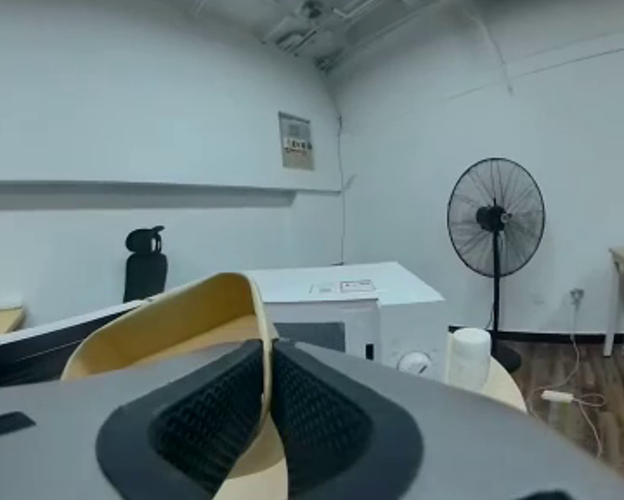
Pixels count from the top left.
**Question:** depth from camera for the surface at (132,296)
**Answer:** Approximately 149 centimetres.

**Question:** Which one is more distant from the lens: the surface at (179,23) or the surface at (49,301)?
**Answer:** The surface at (179,23), it's more distant.

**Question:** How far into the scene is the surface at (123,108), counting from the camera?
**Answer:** Around 131 centimetres.

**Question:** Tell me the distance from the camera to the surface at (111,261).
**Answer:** It's 148 centimetres away.

